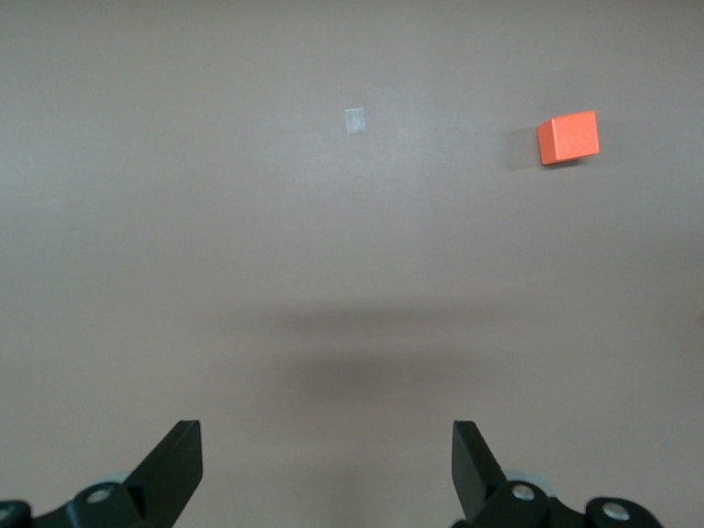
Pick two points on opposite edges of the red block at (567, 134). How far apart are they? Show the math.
True size ≈ 4.9 cm
Edges: (564, 116), (572, 158)
Size in the image = √((572 - 564)² + (158 - 116)²) = 43 px
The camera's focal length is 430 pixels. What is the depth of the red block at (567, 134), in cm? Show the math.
Distance from the camera = focal length × true size / size in the image = 430 × 4.9 / 43 = 49.0 cm
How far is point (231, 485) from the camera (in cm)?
61.9
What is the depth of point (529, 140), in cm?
53.1
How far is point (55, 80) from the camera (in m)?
0.555
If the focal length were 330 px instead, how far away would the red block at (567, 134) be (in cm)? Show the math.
Distance from the camera = focal length × true size / size in the image = 330 × 4.9 / 43 = 37.6 cm
